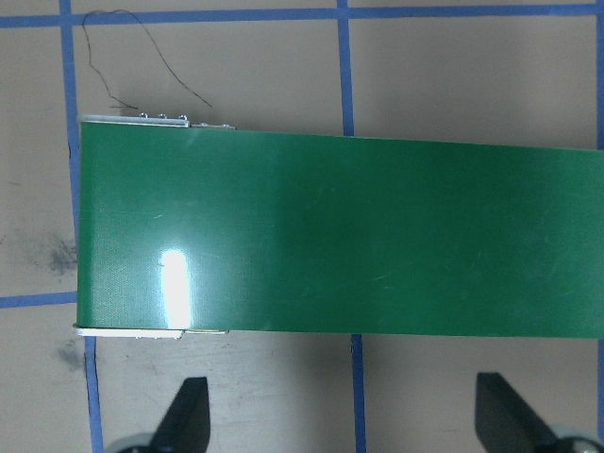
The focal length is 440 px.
Operator: how far away is the spot at (x=239, y=173) from the camera in this shot
No need to be exact.
Robot: 329 millimetres
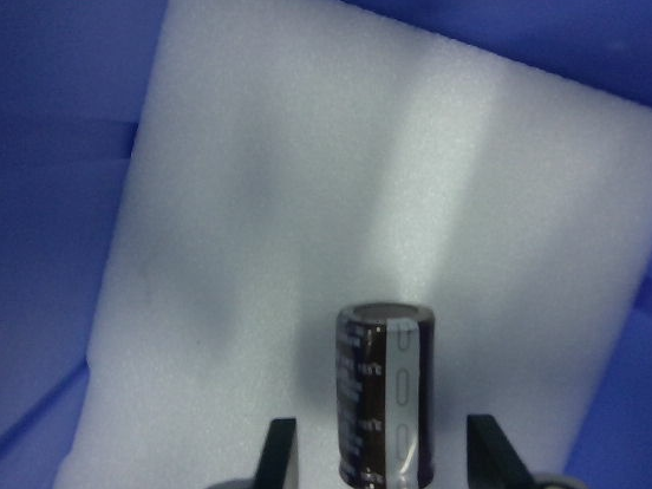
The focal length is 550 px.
Operator: how far away is the spot at (x=496, y=220) from the camera in this shot
No need to be exact.
Robot: 203 millimetres
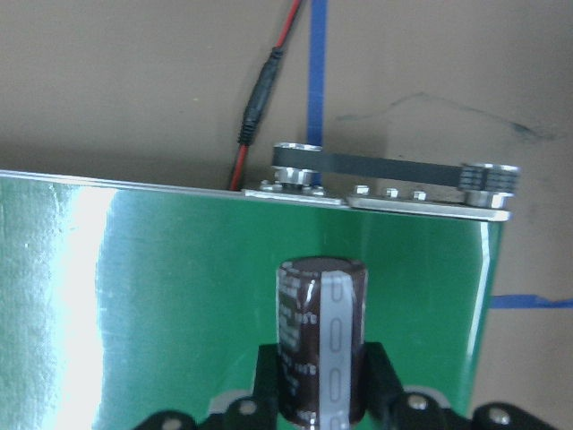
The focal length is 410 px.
Operator: how far away is the spot at (x=535, y=132) from the camera in this shot
No need to be exact.
Robot: 264 millimetres
